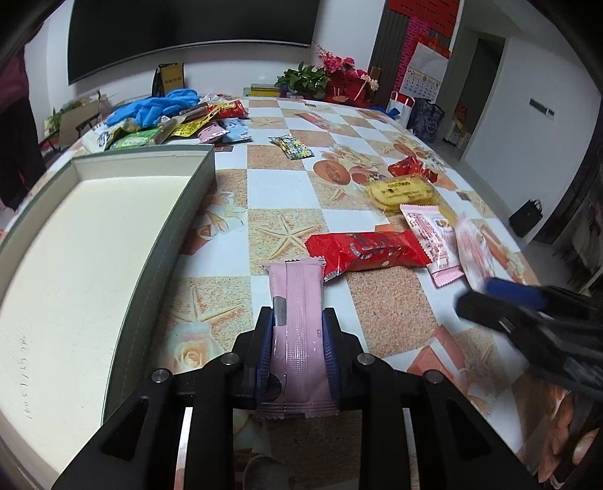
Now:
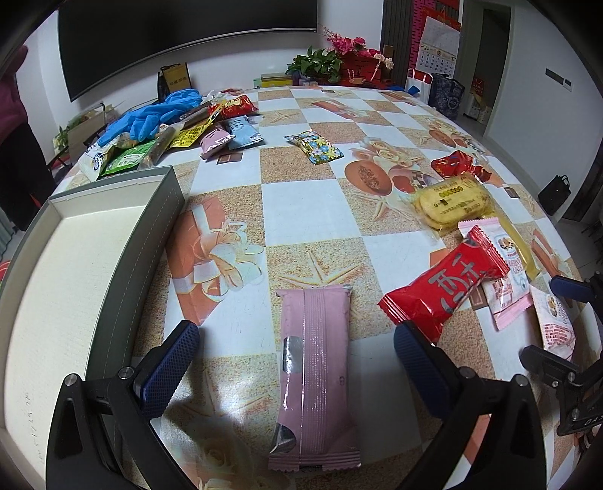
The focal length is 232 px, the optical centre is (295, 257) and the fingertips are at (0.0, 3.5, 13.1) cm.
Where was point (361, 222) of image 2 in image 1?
[322, 199]
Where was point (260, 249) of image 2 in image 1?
[243, 210]
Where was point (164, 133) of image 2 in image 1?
[167, 123]
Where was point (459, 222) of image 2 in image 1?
[401, 204]
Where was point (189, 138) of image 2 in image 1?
[188, 130]
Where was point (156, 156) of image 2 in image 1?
[160, 141]
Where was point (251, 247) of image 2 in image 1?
[236, 208]
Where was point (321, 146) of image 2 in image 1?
[297, 147]
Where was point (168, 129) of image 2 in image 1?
[171, 120]
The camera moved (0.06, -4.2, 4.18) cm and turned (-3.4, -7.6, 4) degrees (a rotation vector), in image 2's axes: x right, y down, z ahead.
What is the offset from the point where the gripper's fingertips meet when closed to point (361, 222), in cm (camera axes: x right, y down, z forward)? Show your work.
Match in image 1: (322, 199)
Lens distortion: small
With the camera's turn undone = (322, 199) rotated by (3.4, 7.6, -4) degrees = (350, 180)
Shift in y = 180 - 222 = -42 px
Pixels from centre = 180 - 257 = -77 px
Depth = (focal length * move down - pixels from centre * move ahead) / shift = (232 * (-4.2) - (-77) * 4.18) / (-42) = (-974.4 - (-321.86)) / (-42) = -652.54 / (-42) = 15.5 cm
Right of the camera: about 4.6 cm
Down from the camera: about -2.4 cm
From the fingertips = (right, down, depth) - fingertips = (4.6, -2.4, 15.5) - (0.0, 3.5, 13.1) = (4.6, -5.9, 2.4) cm
If I closed now, would that point be between the fingertips? no
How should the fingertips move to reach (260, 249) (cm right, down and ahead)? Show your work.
Match in image 1: (243, 210)
Lens distortion: small
With the camera's turn undone = (243, 210) rotated by (3.4, 7.6, -4) degrees = (271, 199)
Shift in y = 199 - 249 = -50 px
Pixels from centre = 199 - 257 = -58 px
Depth = (focal length * move down - pixels from centre * move ahead) / shift = (232 * (-4.2) - (-58) * 4.18) / (-50) = (-974.4 - (-242.44)) / (-50) = -731.96 / (-50) = 14.6 cm
Right of the camera = (x - centre x) * depth / focal length = (260 - 295) * 14.6 / 232 = -2.2 cm
Down from the camera = (y - centre y) * depth / focal length = (249 - 257) * 14.6 / 232 = -0.5 cm
From the fingertips = (right, down, depth) - fingertips = (-2.2, -0.5, 14.6) - (0.0, 3.5, 13.1) = (-2.2, -4.0, 1.5) cm
If I closed now, would that point be between the fingertips? no
